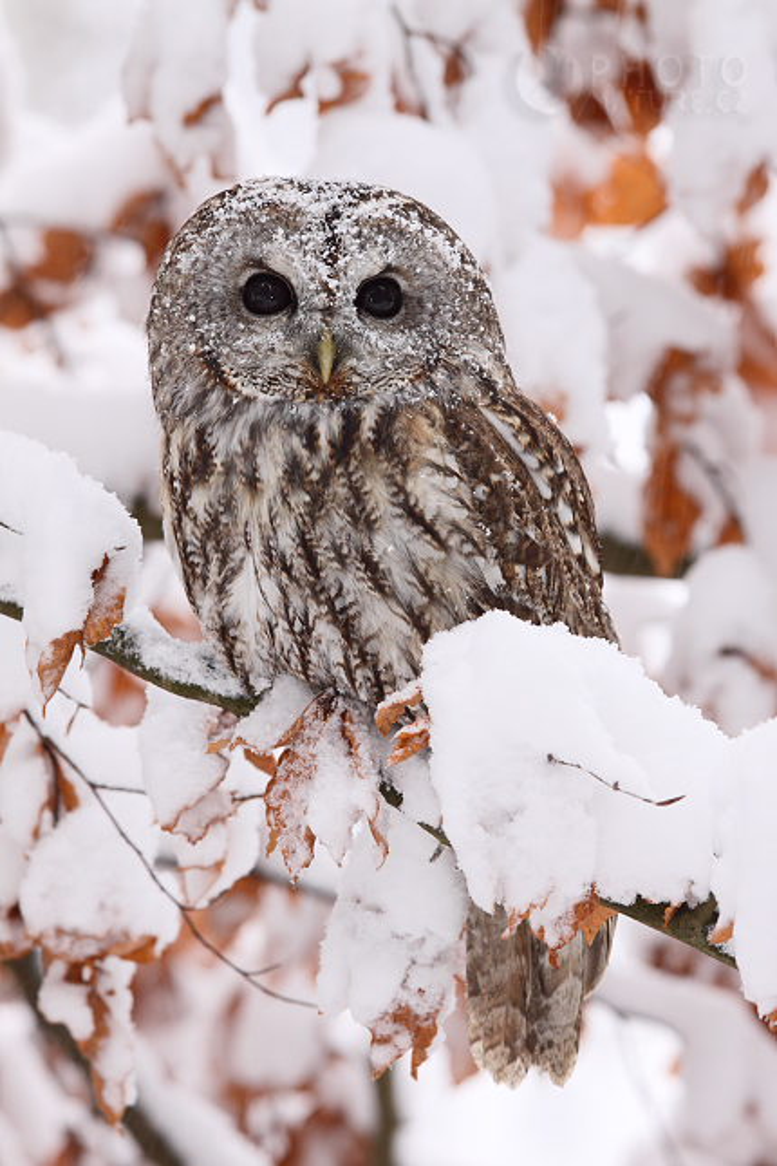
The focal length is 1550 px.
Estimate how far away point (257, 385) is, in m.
0.628
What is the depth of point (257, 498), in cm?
60.8
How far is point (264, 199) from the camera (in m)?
0.622
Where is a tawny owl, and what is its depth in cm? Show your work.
Position in the image: (365, 490)
Edge pixels: (264, 179), (568, 1069)
Span in the image = √((568 - 264)² + (1069 - 179)²) = 940 px
Real span ≈ 37.3 cm
Depth = focal length × real span / span in the image = 1550 × 37.3 / 940 = 61.5 cm
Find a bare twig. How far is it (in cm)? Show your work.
Position in the image: (159, 883)
Edge pixels: (26, 713), (300, 1006)
Span in the image = √((300 - 26)² + (1006 - 713)²) = 401 px
Real span ≈ 16.9 cm
Depth = focal length × real span / span in the image = 1550 × 16.9 / 401 = 65.3 cm
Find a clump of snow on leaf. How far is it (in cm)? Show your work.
Position in the image: (394, 942)
Edge pixels: (385, 1067), (403, 818)
Span in the image = √((403 - 385)² + (1067 - 818)²) = 250 px
Real span ≈ 9.9 cm
Depth = focal length × real span / span in the image = 1550 × 9.9 / 250 = 61.4 cm
